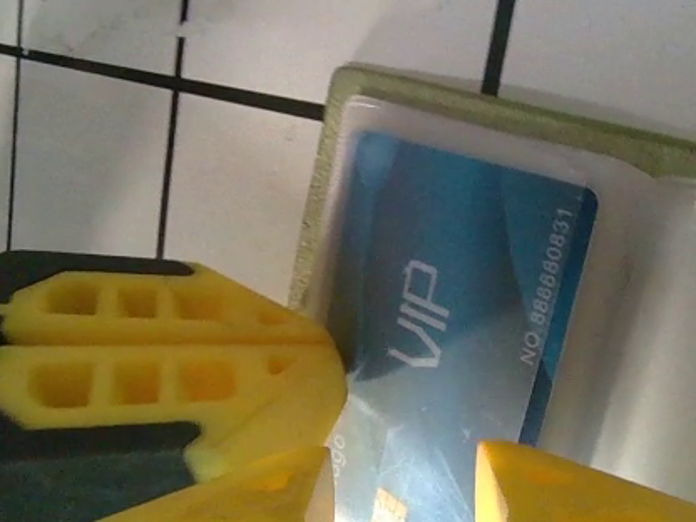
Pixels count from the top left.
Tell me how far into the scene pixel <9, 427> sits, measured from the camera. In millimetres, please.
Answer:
The distance between the lens and pixel <9, 427> is 104 mm.
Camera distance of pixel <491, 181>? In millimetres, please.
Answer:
In this image, the depth of pixel <491, 181> is roughly 114 mm.
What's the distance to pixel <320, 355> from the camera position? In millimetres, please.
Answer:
From the viewpoint of this photo, pixel <320, 355> is 132 mm away.
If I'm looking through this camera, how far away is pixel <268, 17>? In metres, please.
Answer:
From the lens, pixel <268, 17> is about 0.161 m away.
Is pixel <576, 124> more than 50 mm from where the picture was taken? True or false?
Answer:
True
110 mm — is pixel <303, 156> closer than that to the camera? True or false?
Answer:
False
